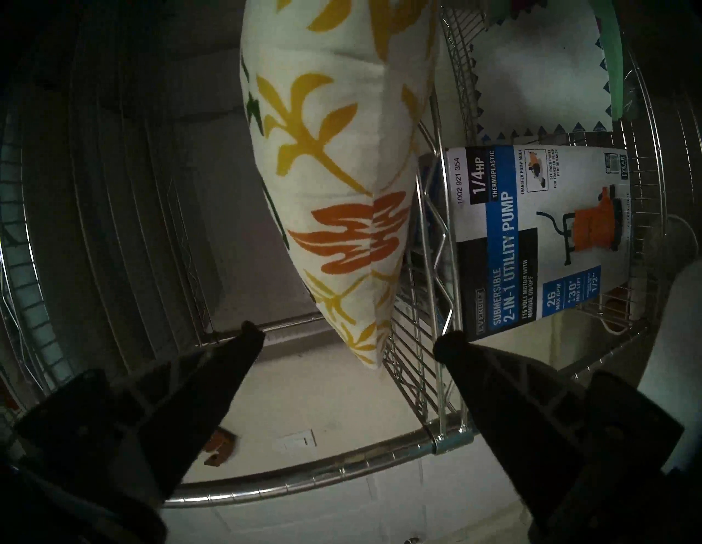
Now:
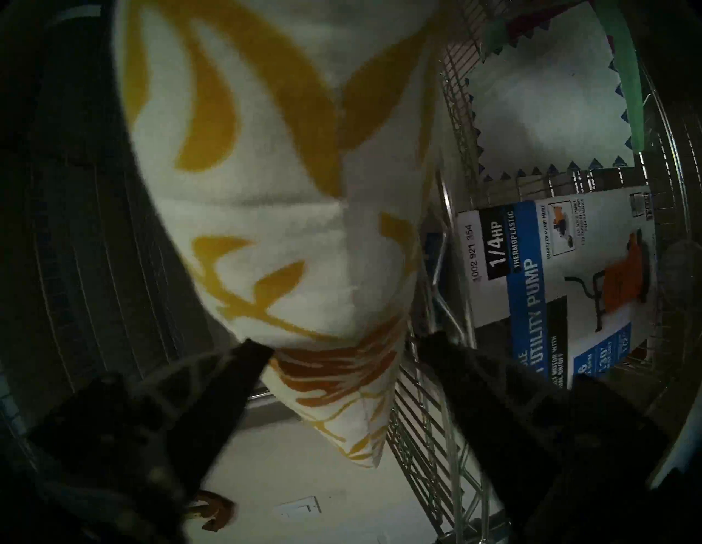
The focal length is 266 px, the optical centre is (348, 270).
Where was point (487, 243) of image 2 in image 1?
[471, 174]
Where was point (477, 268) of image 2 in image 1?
[462, 194]
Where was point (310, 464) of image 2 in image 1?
[309, 398]
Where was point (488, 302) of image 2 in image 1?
[469, 222]
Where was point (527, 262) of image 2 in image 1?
[503, 194]
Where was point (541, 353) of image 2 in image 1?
[513, 273]
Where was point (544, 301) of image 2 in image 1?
[517, 229]
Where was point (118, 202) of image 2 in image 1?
[140, 145]
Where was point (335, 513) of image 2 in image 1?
[329, 447]
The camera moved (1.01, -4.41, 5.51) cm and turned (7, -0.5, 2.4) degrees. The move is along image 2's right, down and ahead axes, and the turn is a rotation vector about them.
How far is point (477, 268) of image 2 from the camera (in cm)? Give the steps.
In image 1: (462, 194)
Lens distortion: small
With the camera's turn undone = (462, 194) rotated by (-7, 0.5, -2.4) degrees = (459, 223)
Parallax in y = 223 - 268 = -45 px
Pixels from centre = 223 - 270 = -47 px
Depth = (focal length * move down - pixels from centre * move ahead) / parallax = (266 * (-4.41) - (-47) * 5.51) / (-45) = (-1173.06 - (-258.97)) / (-45) = -914.09 / (-45) = 20.3 cm
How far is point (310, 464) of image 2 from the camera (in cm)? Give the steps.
In image 1: (309, 398)
Lens distortion: too large to triangulate
Depth by eye: about 64.7 cm
